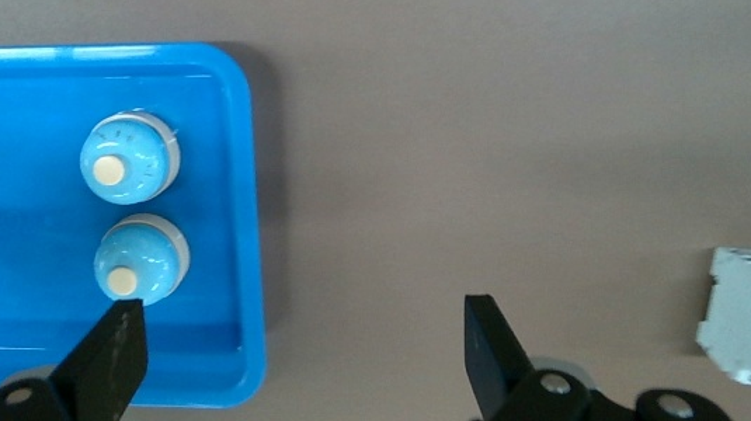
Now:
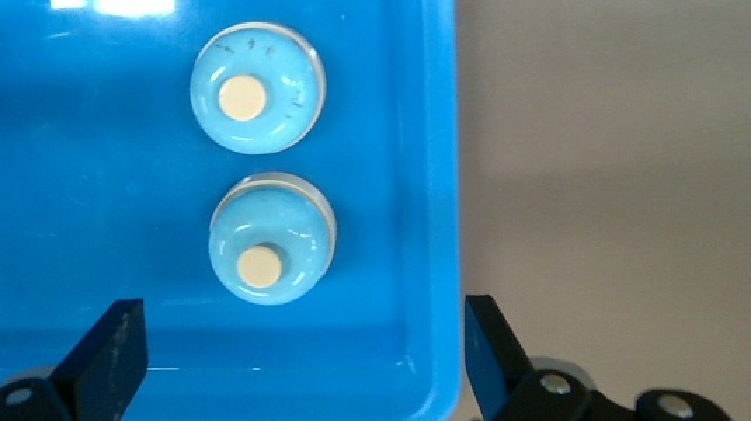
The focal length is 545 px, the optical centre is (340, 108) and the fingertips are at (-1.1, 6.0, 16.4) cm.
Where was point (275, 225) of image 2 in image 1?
[133, 253]
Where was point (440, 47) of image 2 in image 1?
[241, 141]
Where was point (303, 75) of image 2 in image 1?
[156, 152]
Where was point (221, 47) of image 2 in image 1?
[98, 134]
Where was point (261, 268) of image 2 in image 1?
[124, 282]
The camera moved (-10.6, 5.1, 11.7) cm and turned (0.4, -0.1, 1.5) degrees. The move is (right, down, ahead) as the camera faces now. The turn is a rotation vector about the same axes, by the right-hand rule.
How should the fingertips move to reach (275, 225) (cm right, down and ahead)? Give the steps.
In image 1: (133, 253)
Lens distortion: small
Without the rotation = (133, 253) rotated by (-0.4, 0.1, -1.5) degrees = (138, 262)
Parallax in x = 138 − 275 = -137 px
Pixels from centre = 138 − 340 = -202 px
Depth = (focal length × move right − pixels from centre × move ahead) ÷ parallax = (545 × (-10.6) − (-202) × 11.7) ÷ (-137) = (-5777 − (-2363.4)) ÷ (-137) = -3413.6 ÷ (-137) = 24.9 cm
Right of the camera = (x − centre x) × depth ÷ focal length = (275 − 340) × 24.9 ÷ 545 = -3.0 cm
Down from the camera = (y − centre y) × depth ÷ focal length = (225 − 108) × 24.9 ÷ 545 = 5.3 cm
From the fingertips = (right, down, depth) − fingertips = (-3.0, 5.3, 24.9) − (-1.1, 6.0, 16.4) = (-1.9, -0.7, 8.5) cm
Between the fingers? no
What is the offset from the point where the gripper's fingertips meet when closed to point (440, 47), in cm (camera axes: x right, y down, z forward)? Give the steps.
In image 1: (241, 141)
Lens distortion: small
Without the rotation = (241, 141) rotated by (-0.4, 0.1, -1.5) degrees = (243, 147)
Parallax in x = 243 − 440 = -197 px
Pixels from centre = 243 − 340 = -97 px
Depth = (focal length × move right − pixels from centre × move ahead) ÷ parallax = (545 × (-10.6) − (-97) × 11.7) ÷ (-197) = (-5777 − (-1134.9)) ÷ (-197) = -4642.1 ÷ (-197) = 23.6 cm
Right of the camera = (x − centre x) × depth ÷ focal length = (440 − 340) × 23.6 ÷ 545 = 4.3 cm
Down from the camera = (y − centre y) × depth ÷ focal length = (47 − 108) × 23.6 ÷ 545 = -2.6 cm
From the fingertips = (right, down, depth) − fingertips = (4.3, -2.6, 23.6) − (-1.1, 6.0, 16.4) = (5.4, -8.6, 7.2) cm
Between the fingers? no
